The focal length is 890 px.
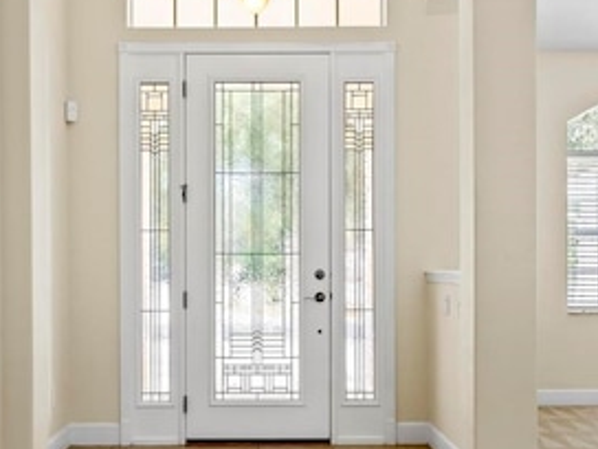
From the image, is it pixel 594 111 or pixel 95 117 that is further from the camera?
pixel 594 111

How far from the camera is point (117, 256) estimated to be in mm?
5513

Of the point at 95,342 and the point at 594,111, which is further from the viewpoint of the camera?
the point at 594,111

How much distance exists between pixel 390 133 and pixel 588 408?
289cm

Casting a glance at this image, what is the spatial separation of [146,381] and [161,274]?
2.25 feet

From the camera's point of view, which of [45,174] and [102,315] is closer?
[45,174]

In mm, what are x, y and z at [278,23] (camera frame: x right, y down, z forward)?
(-139, -1272, 5720)

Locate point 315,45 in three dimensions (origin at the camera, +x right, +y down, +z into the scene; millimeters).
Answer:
(96, -1110, 5613)

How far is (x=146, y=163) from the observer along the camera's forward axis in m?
5.56

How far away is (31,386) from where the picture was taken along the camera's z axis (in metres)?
3.96

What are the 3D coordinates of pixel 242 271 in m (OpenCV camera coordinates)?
(-0.36, 0.30, 5.57)

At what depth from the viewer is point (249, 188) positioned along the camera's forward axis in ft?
18.3

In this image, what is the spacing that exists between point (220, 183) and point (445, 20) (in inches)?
68.3

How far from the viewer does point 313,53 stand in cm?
561

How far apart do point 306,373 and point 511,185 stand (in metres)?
2.06

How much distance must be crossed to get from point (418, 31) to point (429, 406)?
2325 mm

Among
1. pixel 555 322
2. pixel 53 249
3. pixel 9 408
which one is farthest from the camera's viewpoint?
pixel 555 322

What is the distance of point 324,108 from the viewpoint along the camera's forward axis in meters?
5.61

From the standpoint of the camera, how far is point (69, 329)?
214 inches

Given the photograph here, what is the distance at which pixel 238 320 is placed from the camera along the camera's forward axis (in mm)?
5573

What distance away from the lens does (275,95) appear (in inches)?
221

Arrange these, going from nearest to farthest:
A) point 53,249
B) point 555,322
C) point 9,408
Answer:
point 9,408, point 53,249, point 555,322

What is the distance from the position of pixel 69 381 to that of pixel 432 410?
7.36 feet
